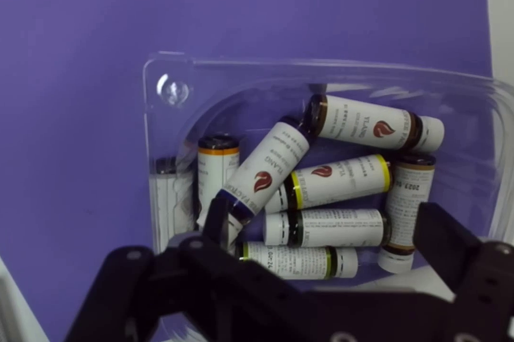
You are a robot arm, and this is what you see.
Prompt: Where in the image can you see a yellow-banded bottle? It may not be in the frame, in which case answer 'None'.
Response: (x=340, y=181)

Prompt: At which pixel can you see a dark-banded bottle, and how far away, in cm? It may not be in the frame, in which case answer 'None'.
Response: (x=340, y=229), 21.1 cm

